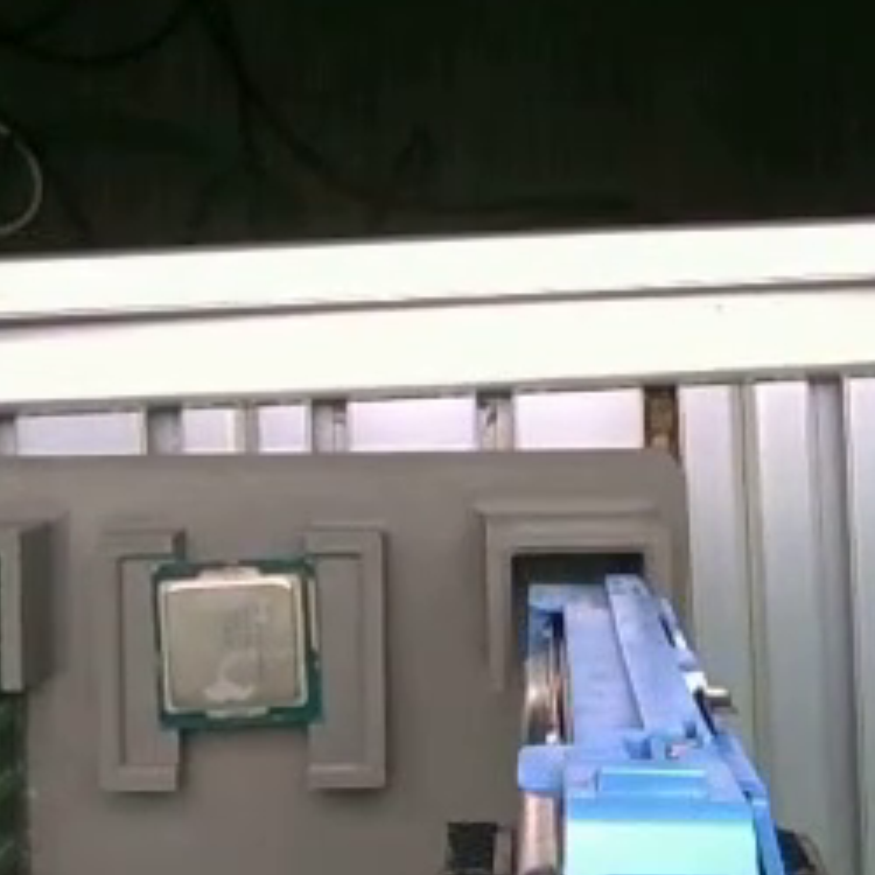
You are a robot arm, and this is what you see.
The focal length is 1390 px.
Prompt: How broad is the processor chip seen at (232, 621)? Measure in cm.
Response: Looks like 3.5 centimeters.

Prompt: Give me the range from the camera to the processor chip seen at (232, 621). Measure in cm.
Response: It's roughly 31.2 centimeters from the lens.

